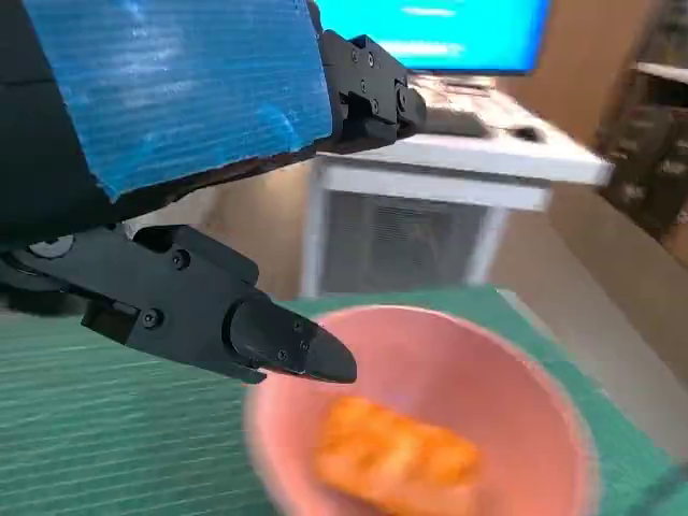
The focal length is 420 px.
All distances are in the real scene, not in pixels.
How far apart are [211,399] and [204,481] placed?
0.234 feet

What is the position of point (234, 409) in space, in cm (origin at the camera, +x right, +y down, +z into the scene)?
(-8.9, 12.2, 34.6)

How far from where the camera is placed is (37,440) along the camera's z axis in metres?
0.300

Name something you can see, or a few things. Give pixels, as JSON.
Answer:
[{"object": "bread", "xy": [396, 456]}]

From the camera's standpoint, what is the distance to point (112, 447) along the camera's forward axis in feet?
0.994

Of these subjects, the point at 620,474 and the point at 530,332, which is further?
the point at 530,332

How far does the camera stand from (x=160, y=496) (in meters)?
0.280

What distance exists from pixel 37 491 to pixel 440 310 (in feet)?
1.290

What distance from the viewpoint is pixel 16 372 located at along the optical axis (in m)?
0.349

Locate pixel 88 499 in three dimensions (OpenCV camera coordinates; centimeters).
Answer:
(-16.5, 15.5, 27.2)

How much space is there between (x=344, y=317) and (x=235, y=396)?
0.403ft

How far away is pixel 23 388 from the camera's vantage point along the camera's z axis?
1.102ft

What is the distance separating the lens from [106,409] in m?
0.328

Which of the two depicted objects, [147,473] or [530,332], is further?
[530,332]

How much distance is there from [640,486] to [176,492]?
0.350 meters

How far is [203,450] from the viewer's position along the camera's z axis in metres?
0.312

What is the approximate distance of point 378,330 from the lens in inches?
12.95

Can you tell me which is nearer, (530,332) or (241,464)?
(241,464)
